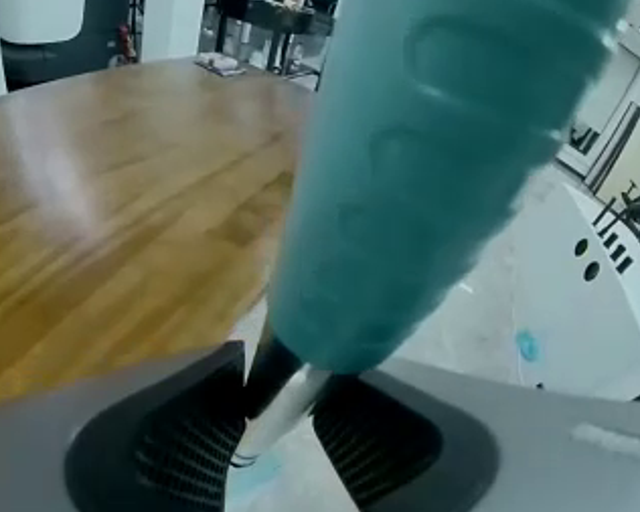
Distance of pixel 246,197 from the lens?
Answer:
38.3 cm.
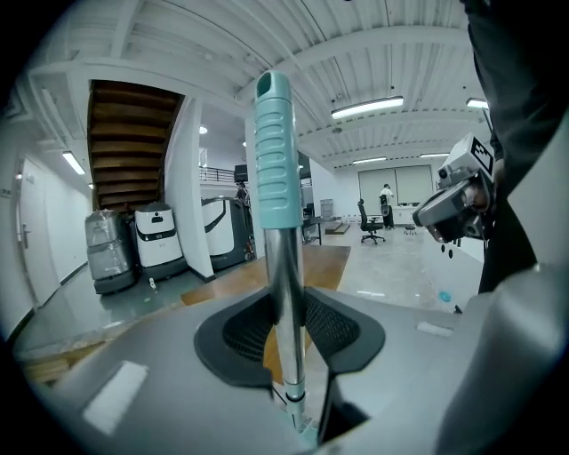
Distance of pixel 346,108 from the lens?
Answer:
158.3 cm.
